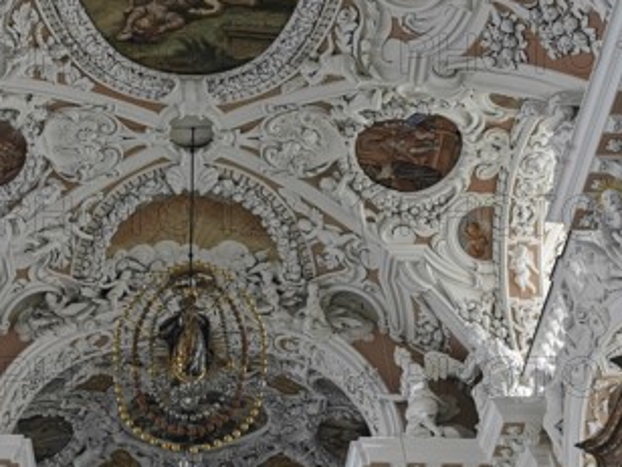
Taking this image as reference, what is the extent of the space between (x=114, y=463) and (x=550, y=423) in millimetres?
9037

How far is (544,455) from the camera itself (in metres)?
13.8

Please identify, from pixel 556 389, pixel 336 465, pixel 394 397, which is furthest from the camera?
pixel 336 465

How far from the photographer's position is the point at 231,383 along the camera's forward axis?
56.2ft

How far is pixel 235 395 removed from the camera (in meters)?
16.6

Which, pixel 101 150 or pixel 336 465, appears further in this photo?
pixel 336 465

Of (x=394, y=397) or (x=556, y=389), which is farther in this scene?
(x=394, y=397)

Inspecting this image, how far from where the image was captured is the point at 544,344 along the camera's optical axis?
44.9 feet

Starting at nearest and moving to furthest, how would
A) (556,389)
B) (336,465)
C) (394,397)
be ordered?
(556,389) < (394,397) < (336,465)

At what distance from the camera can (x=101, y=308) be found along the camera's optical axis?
630 inches

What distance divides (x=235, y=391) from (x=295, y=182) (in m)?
3.08

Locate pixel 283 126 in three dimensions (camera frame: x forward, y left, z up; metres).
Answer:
(14.71, 0.29, 1.13)

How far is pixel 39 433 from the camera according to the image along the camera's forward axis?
62.2 ft

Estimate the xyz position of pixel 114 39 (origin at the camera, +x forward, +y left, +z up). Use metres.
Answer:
(13.94, 1.99, 1.96)

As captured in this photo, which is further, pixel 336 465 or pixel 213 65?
pixel 336 465

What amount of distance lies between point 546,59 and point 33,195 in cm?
572

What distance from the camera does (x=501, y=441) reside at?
13995mm

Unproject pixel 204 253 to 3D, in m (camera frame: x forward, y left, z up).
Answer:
(16.07, 1.22, -0.23)

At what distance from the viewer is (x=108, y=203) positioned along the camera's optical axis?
15.3 metres

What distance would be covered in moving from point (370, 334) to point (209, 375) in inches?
78.3

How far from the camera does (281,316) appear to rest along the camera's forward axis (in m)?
16.2

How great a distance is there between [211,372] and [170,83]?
335cm

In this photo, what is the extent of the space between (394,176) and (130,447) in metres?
7.39
